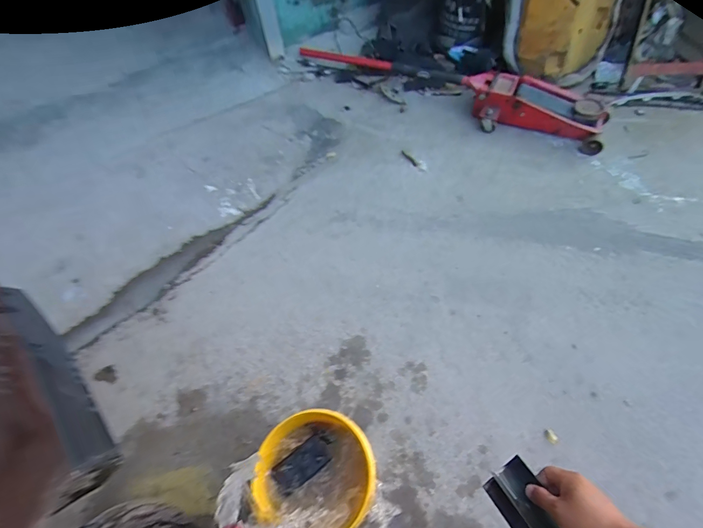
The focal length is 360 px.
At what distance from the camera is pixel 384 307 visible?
1.212 meters

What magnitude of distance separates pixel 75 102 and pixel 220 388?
67.43 inches

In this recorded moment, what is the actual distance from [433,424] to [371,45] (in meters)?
1.851

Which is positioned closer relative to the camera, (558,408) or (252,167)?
(558,408)

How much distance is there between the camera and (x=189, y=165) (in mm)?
1641

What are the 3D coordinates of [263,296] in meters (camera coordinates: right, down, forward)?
(-0.311, 0.114, 1.271)

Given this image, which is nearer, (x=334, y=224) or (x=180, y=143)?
(x=334, y=224)

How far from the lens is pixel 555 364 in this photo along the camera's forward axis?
1102 mm

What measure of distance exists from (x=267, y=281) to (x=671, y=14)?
91.29 inches

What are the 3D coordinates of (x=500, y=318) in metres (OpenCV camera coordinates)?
(0.485, 0.176, 1.167)

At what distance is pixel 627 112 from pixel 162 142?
2133mm

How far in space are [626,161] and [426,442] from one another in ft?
4.574

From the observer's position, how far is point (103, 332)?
1.251 m

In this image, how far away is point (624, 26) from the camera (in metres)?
1.755

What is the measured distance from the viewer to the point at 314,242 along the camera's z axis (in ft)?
4.455

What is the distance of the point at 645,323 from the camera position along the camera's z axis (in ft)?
3.699

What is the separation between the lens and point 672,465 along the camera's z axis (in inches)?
37.22

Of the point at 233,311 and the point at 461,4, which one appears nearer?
the point at 233,311

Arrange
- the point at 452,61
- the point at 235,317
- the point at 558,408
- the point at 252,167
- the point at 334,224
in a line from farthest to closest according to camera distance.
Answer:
the point at 452,61 > the point at 252,167 > the point at 334,224 > the point at 235,317 > the point at 558,408

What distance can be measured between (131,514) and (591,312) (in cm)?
131.1

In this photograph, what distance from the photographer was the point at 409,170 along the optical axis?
5.053 ft

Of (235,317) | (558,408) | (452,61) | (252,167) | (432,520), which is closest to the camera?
(432,520)

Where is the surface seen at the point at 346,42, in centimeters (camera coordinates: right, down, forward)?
(-2.8, -118.7, 192.8)
